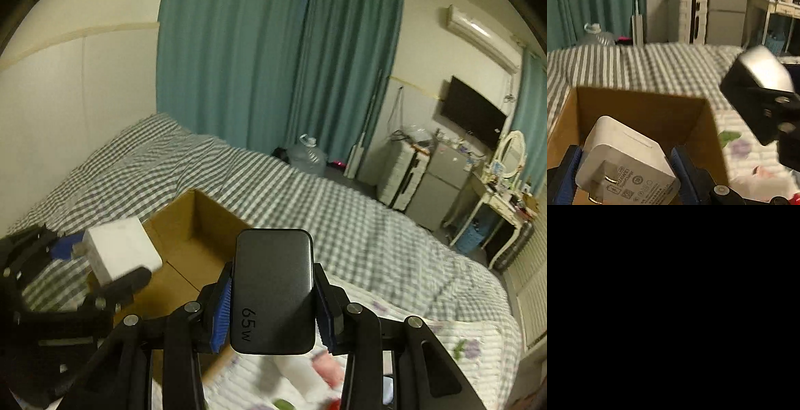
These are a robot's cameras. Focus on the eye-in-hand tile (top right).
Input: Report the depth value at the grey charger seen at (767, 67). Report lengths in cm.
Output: Close to 14.3 centimeters.
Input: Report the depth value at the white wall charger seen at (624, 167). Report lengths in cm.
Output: Close to 9.3 centimeters.
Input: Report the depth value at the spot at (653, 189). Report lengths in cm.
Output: Close to 9.8 centimeters.
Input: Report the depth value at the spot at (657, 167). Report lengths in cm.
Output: Close to 9.7 centimeters.
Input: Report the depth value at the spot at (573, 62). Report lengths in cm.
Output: Close to 47.3 centimeters.
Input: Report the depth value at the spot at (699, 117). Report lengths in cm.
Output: Close to 30.2 centimeters.
